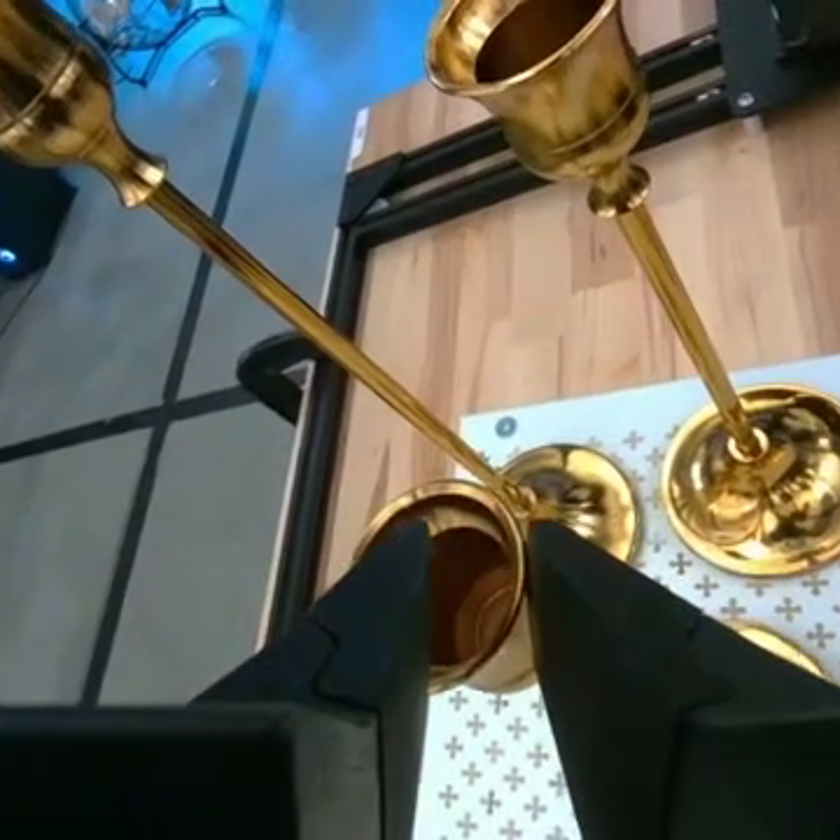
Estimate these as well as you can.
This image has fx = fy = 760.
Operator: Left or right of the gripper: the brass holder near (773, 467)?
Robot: right
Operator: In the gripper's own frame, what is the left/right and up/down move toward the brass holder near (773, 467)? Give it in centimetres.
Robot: right by 10.6 and down by 4.0
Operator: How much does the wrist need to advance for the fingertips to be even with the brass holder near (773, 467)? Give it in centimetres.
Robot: 12.8
